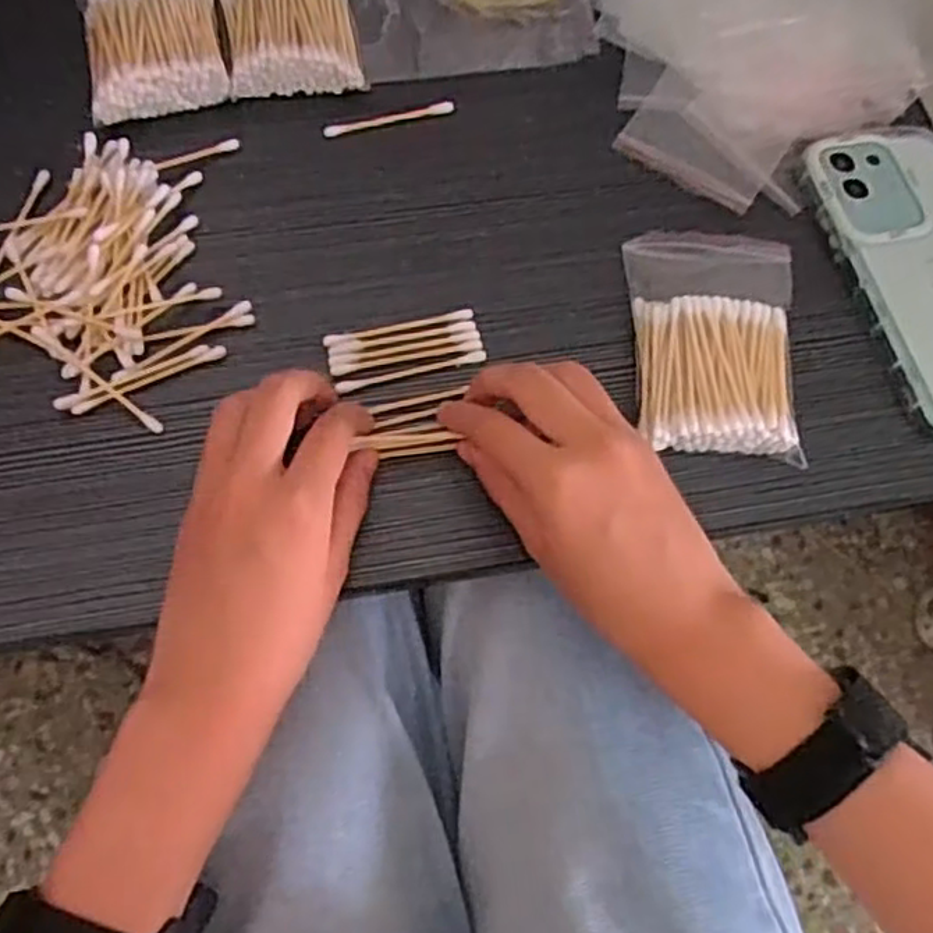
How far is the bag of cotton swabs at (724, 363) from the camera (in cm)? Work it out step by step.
Endpoints: (710, 233), (710, 453)
Real size ≈ 10.0 cm
Size in the image = 453 − 233 = 220 px
Focal length ≈ 870 px
Depth = focal length × real size / size in the image = 870 × 10.0 / 220 = 39.5 cm
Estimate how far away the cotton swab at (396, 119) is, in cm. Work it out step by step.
Endpoints: (321, 133), (456, 106)
Real size ≈ 7.1 cm
Size in the image = √((456 − 321)² + (133 − 106)²) = 138 px
Depth = focal length × real size / size in the image = 870 × 7.1 / 138 = 44.8 cm
